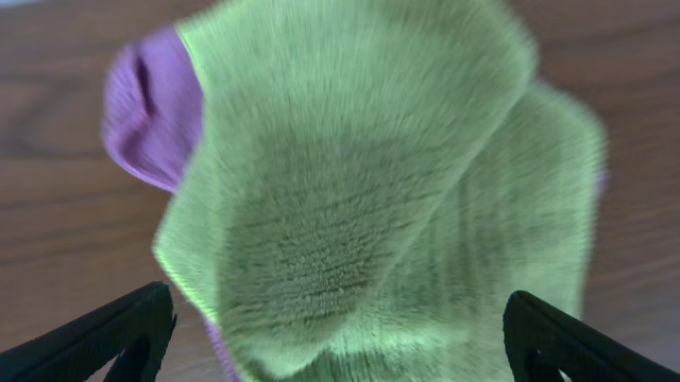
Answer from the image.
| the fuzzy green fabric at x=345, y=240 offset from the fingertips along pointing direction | 0.047 m. |
